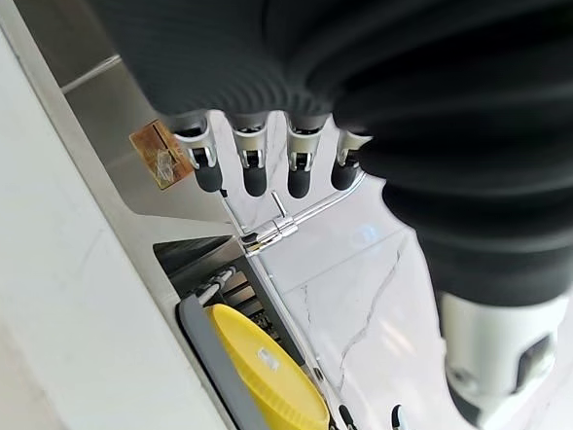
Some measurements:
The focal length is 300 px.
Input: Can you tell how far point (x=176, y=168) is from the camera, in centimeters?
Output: Close to 55.8 cm.
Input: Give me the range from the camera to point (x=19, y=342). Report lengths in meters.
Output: About 0.091 m from the camera.
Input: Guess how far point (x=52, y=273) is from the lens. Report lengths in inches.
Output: 4.2 in or so.
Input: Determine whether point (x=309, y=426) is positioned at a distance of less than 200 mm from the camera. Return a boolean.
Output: false
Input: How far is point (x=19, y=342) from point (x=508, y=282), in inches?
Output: Approximately 5.2 in.
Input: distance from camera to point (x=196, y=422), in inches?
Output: The camera is 5.2 in from point (x=196, y=422).
